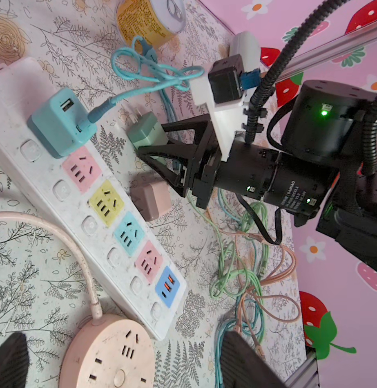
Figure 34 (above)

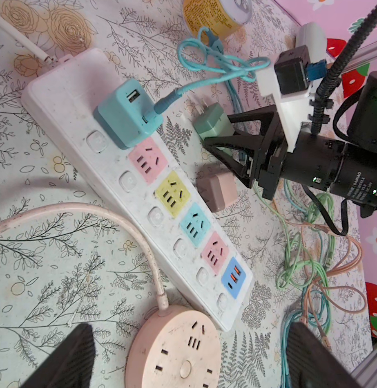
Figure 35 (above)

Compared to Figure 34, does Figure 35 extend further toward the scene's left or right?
left

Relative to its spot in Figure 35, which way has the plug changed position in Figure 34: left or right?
left

